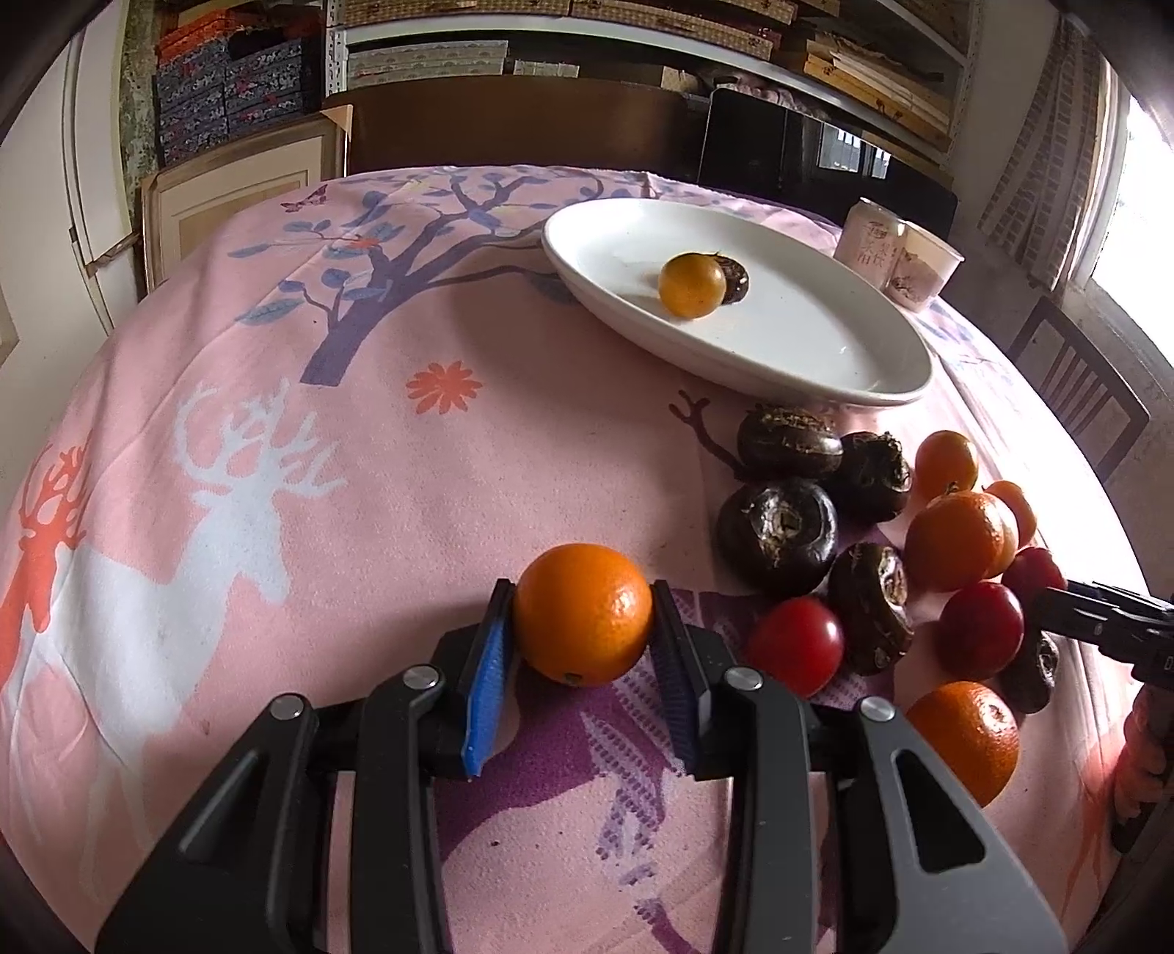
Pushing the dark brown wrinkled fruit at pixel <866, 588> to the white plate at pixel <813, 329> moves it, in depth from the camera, farther
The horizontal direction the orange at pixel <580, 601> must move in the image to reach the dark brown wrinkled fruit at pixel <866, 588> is right.
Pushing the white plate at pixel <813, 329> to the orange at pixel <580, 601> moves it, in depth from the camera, closer
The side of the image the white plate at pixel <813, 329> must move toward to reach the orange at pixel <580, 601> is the left.
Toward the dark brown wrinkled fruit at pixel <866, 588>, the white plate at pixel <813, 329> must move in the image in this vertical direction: down.
